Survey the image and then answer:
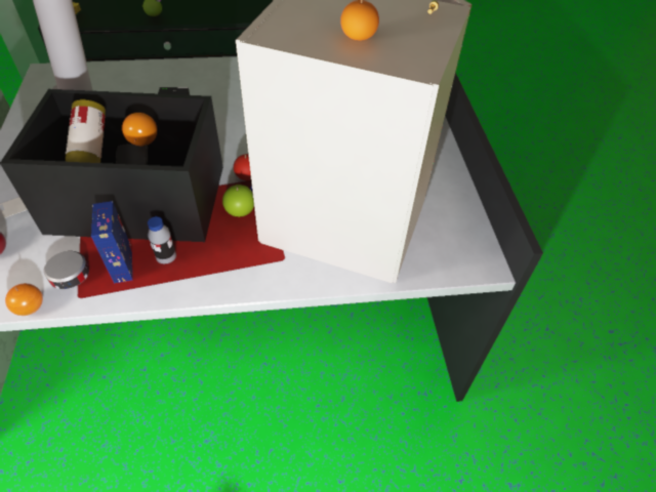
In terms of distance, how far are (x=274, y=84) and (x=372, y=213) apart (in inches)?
12.13

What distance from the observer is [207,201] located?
1.225 metres

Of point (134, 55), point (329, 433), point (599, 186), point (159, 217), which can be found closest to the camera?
point (159, 217)

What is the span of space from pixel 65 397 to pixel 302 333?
76.4cm

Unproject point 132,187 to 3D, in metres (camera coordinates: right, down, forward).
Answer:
(-0.407, -0.123, 1.089)

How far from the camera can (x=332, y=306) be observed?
6.083 ft

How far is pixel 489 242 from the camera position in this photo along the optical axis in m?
1.244

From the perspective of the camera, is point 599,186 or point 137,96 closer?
point 137,96

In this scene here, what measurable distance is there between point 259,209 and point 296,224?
8.7 centimetres

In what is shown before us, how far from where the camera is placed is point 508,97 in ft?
8.887

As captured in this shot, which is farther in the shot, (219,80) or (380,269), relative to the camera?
(219,80)

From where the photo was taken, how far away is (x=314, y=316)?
5.996 ft

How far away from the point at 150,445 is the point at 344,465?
0.571 metres

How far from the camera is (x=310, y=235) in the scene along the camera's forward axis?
1137 mm

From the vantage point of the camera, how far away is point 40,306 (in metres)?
1.079

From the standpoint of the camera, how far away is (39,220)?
1181 millimetres

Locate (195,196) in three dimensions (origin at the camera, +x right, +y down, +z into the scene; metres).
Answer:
(-0.282, -0.106, 1.111)
